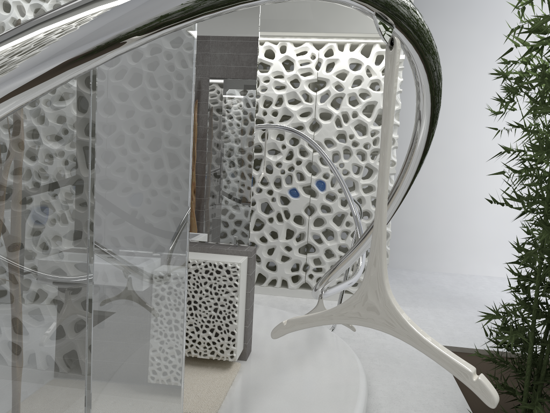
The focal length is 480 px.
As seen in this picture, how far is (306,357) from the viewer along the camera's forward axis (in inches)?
148

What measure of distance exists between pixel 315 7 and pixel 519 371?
405 cm

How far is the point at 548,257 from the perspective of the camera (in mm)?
3404

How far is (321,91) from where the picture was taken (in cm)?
571

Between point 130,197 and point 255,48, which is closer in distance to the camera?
point 130,197

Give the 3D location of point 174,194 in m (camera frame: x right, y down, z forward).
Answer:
(-0.38, -0.05, 1.82)

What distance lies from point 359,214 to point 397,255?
11.8 ft

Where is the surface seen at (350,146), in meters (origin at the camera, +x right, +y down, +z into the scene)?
(0.90, -0.72, 5.70)

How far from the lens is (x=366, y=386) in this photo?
3.38m

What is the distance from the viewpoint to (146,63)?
58.7 inches

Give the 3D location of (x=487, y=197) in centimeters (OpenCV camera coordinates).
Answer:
(344, -15, 769)

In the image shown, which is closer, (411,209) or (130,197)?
(130,197)

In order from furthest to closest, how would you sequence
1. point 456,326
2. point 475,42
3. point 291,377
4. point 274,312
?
point 475,42 > point 456,326 > point 274,312 > point 291,377

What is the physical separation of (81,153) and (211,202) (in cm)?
246

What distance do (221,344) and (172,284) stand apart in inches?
64.9

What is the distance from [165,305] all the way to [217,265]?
4.96 ft

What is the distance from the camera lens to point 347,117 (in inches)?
251

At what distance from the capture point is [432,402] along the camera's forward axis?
3.45 m

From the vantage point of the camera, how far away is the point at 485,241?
7756 mm

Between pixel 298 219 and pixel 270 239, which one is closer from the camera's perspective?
pixel 270 239

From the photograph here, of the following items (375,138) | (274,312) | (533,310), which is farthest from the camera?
(375,138)

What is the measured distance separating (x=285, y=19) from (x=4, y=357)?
478 cm

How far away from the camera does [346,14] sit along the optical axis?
5197 millimetres
